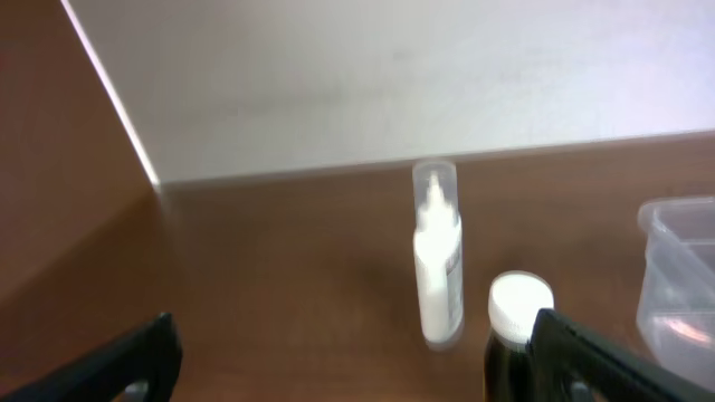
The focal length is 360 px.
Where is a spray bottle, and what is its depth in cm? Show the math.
Pixel: (439, 262)
Opposite edges: (415, 256), (461, 255)
Apparent size = √((461 − 415)² + (256 − 255)²) = 46 px
True size ≈ 3.3 cm
Depth = focal length × true size / apparent size = 360 × 3.3 / 46 = 25.8 cm
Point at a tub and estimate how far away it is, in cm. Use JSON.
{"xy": [682, 278], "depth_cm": 21.1}
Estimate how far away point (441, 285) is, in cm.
25.8
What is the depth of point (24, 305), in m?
0.455
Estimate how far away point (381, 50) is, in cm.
56.0
